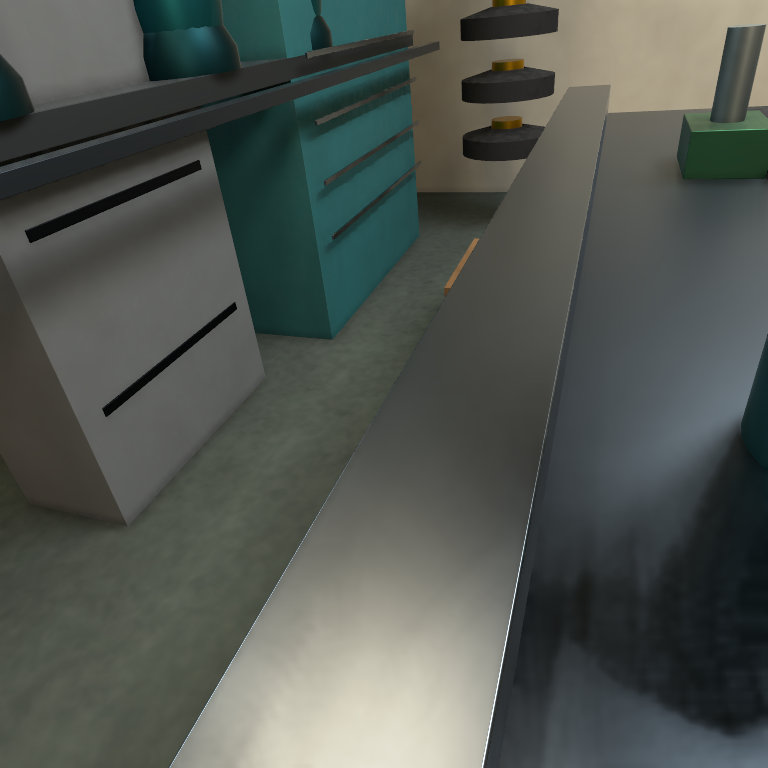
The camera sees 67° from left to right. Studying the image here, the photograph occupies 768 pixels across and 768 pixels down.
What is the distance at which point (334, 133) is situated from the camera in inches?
95.41

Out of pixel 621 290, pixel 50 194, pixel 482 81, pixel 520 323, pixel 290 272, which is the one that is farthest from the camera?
pixel 482 81

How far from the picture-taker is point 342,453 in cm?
193.6

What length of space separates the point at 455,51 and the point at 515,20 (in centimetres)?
115.3

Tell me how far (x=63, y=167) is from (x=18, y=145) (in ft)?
0.53

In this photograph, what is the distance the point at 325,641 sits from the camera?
315 millimetres

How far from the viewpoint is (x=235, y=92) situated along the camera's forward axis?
1.77 m

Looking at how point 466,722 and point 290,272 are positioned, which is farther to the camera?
point 290,272

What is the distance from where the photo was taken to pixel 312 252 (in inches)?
94.91

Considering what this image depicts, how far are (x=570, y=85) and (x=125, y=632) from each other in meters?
4.02

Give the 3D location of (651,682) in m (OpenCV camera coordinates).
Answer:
(0.170, 0.190, 0.369)

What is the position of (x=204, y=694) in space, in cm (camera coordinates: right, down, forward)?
(-39.6, 68.4, 127.7)

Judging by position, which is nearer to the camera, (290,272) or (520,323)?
(520,323)

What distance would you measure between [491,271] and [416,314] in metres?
2.05

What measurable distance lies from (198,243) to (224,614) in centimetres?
115.5

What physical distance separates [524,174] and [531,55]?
3340 millimetres

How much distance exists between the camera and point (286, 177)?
2.27 metres

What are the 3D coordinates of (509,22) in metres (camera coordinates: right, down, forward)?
(0.634, -1.827, 2.928)

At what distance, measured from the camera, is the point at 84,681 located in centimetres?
133.0

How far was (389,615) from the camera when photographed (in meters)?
0.32

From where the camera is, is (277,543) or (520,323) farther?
(277,543)

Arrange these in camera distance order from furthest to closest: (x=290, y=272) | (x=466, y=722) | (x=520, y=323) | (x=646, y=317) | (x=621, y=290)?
(x=290, y=272) → (x=621, y=290) → (x=646, y=317) → (x=520, y=323) → (x=466, y=722)

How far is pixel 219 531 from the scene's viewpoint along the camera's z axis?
1.69 m
